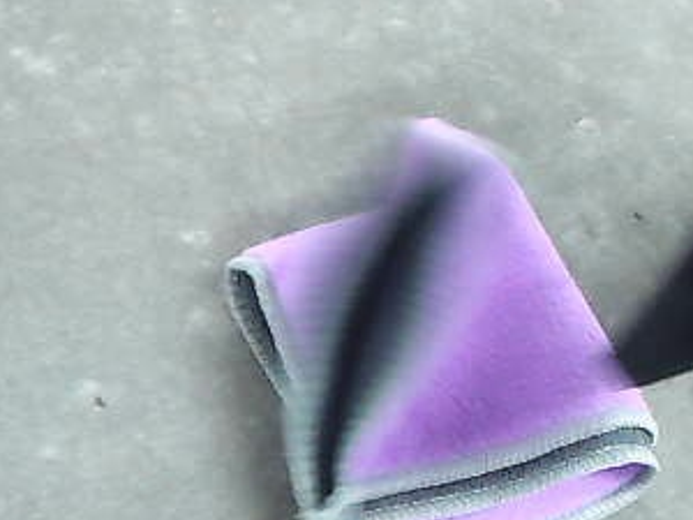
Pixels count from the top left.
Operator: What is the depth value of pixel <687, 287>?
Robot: It's 23.4 cm away.
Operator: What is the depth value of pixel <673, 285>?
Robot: It's 23.6 cm away.
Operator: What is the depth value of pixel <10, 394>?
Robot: It's 30.9 cm away.
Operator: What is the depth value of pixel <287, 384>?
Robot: It's 32.3 cm away.
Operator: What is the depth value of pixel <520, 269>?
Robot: It's 34.9 cm away.
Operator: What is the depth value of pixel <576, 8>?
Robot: It's 47.9 cm away.
